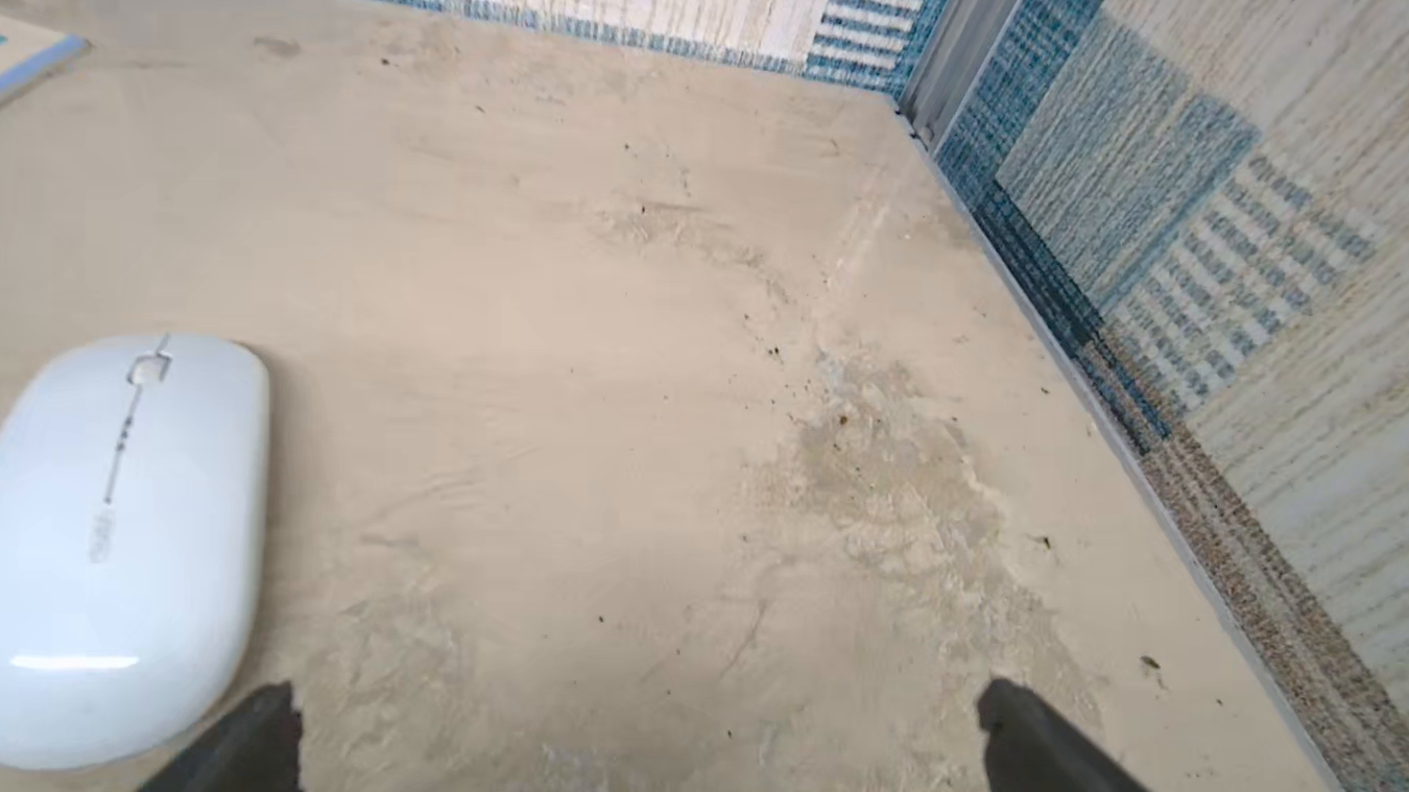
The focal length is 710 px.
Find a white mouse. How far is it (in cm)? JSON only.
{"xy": [100, 592], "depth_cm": 15.1}
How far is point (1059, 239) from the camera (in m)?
0.428
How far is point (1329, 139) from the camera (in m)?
0.298
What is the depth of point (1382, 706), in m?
0.261
